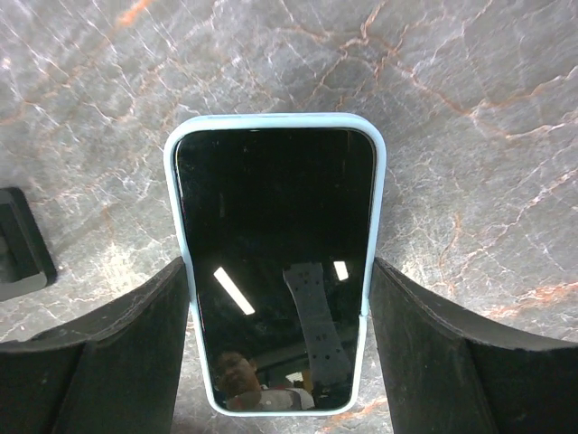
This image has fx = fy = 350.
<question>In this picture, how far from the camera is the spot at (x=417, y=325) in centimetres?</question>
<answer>9.3 cm</answer>
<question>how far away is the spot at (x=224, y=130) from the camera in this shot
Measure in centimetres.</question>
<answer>11.2 cm</answer>
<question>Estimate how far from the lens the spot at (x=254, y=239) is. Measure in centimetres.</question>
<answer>13.2 cm</answer>
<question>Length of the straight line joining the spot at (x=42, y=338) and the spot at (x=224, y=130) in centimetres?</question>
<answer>7.3 cm</answer>
